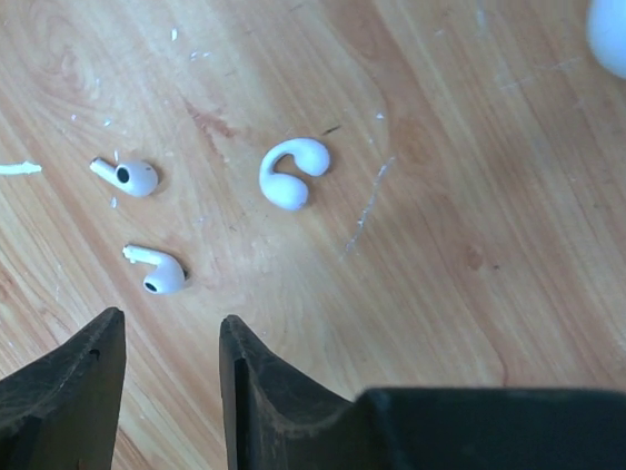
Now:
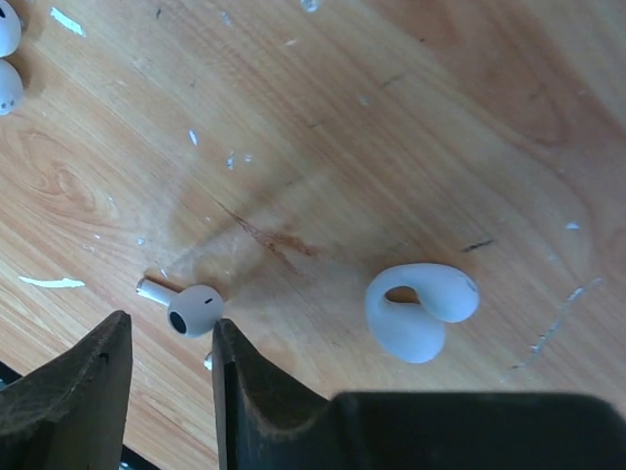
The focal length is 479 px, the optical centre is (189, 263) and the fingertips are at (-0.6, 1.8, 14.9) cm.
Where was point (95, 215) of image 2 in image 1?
[79, 95]
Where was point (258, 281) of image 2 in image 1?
[187, 161]
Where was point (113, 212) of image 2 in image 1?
[95, 93]
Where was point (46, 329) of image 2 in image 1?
out of view
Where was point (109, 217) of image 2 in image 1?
[90, 98]
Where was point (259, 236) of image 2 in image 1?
[198, 119]
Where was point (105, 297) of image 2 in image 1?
[54, 184]
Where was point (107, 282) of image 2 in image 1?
[63, 165]
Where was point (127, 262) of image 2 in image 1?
[89, 143]
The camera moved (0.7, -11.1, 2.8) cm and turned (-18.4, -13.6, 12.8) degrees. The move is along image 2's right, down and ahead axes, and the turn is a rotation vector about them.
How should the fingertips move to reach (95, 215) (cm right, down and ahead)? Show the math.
Same point in image 1: (79, 95)
Lens distortion: small
Without the rotation = (79, 95) rotated by (18.4, 13.6, -12.8) degrees = (128, -73)
Shift in y = -73 - 215 = -288 px
Pixels from centre = -73 - 263 = -336 px
Depth = (focal length * move down - pixels from centre * move ahead) / shift = (479 * (-11.1) - (-336) * 2.8) / (-288) = (-5316.9 - (-940.8)) / (-288) = -4376.1 / (-288) = 15.2 cm
Right of the camera = (x - centre x) * depth / focal length = (95 - 189) * 15.2 / 479 = -3.0 cm
Down from the camera = (y - centre y) * depth / focal length = (215 - 263) * 15.2 / 479 = -1.5 cm
From the fingertips = (right, down, depth) - fingertips = (-3.0, -1.5, 15.2) - (-0.6, 1.8, 14.9) = (-2.4, -3.3, 0.3) cm
Between the fingers? no
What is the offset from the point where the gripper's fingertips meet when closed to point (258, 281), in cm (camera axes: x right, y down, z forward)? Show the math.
Same point in image 1: (187, 161)
Lens distortion: small
Without the rotation = (187, 161) rotated by (18.4, 13.6, -12.8) degrees = (265, -33)
Shift in y = -33 - 281 = -314 px
Pixels from centre = -33 - 263 = -296 px
Depth = (focal length * move down - pixels from centre * move ahead) / shift = (479 * (-11.1) - (-296) * 2.8) / (-314) = (-5316.9 - (-828.8)) / (-314) = -4488.1 / (-314) = 14.3 cm
Right of the camera = (x - centre x) * depth / focal length = (258 - 189) * 14.3 / 479 = 2.1 cm
Down from the camera = (y - centre y) * depth / focal length = (281 - 263) * 14.3 / 479 = 0.5 cm
From the fingertips = (right, down, depth) - fingertips = (2.1, 0.5, 14.3) - (-0.6, 1.8, 14.9) = (2.7, -1.3, -0.6) cm
Between the fingers? maybe
